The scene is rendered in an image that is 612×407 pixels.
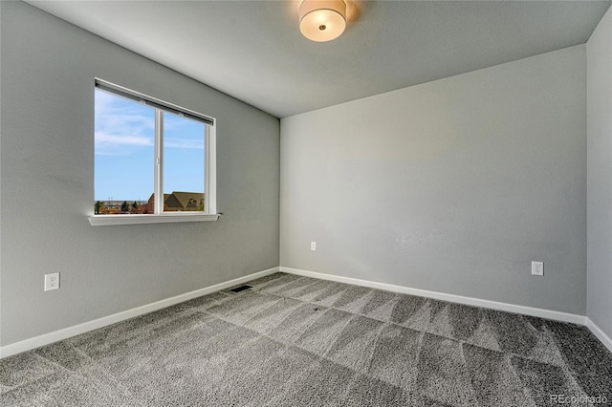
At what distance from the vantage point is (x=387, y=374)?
152cm

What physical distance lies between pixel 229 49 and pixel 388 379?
8.86 ft

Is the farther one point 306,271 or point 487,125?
point 306,271

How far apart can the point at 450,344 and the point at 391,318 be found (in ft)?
1.71

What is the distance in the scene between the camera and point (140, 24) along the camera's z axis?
1.94 metres

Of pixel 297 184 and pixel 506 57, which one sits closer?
pixel 506 57

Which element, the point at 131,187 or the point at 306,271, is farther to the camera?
the point at 306,271

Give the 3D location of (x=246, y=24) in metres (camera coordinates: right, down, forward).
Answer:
(-0.45, -1.34, 1.93)

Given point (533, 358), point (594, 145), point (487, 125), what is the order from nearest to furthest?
1. point (533, 358)
2. point (594, 145)
3. point (487, 125)

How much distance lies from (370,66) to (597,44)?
66.5 inches

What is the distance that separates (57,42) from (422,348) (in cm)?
343

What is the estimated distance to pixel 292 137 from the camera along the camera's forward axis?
390 centimetres

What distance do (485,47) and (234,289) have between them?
3464 mm

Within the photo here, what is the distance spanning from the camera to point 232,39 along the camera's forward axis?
6.88ft

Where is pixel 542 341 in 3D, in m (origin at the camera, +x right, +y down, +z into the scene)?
(1.73, 1.01, 1.88)

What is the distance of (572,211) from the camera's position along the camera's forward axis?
2.21m

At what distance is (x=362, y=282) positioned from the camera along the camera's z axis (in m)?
3.24

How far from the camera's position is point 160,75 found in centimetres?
250

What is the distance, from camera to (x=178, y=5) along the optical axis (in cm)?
174

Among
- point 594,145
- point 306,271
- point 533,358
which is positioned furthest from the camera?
point 306,271

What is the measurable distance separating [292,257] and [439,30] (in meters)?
3.12

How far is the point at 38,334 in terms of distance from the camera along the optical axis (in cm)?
179

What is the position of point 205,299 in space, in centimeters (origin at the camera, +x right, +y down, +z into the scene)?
(-107, 102, 275)
